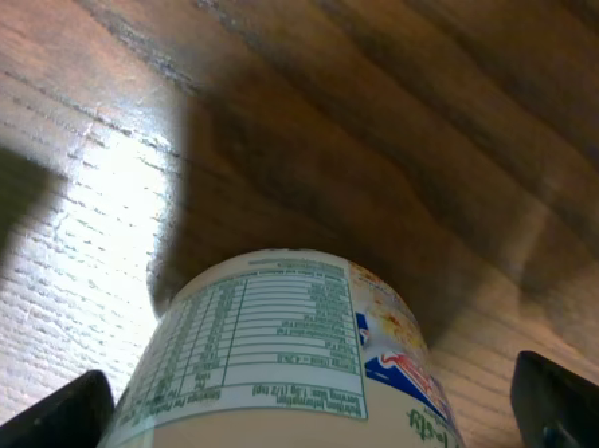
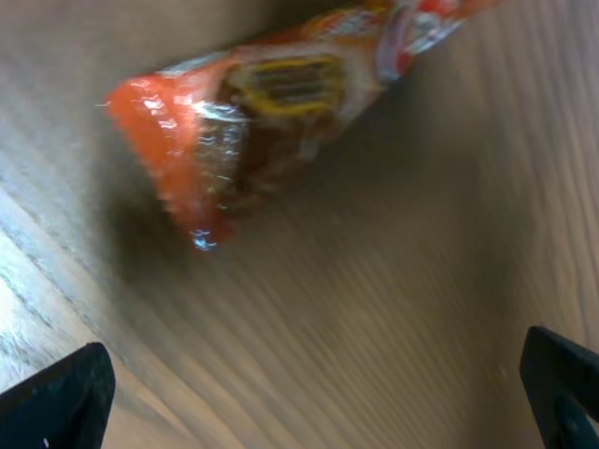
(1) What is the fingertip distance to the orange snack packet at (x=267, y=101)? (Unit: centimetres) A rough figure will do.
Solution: Around 7cm.
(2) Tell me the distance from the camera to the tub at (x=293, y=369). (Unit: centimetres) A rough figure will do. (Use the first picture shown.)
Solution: Around 7cm.
